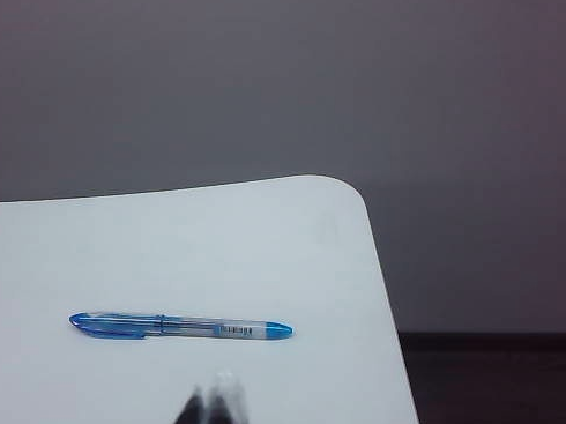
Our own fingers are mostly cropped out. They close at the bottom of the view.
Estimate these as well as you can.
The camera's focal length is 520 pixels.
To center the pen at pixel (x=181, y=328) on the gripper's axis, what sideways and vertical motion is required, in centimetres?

4.1 centimetres left and 17.6 centimetres down

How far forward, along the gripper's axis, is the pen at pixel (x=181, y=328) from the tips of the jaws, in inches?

7.8 inches

